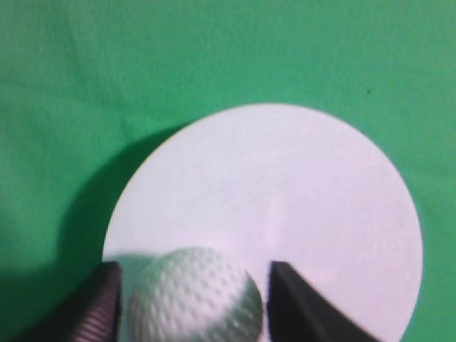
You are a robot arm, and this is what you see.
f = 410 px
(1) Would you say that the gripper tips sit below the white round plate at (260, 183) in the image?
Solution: yes
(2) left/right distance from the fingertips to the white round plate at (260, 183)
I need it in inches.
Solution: right 1.0 in
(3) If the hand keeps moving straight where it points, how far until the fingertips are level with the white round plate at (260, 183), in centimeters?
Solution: 4.5 cm
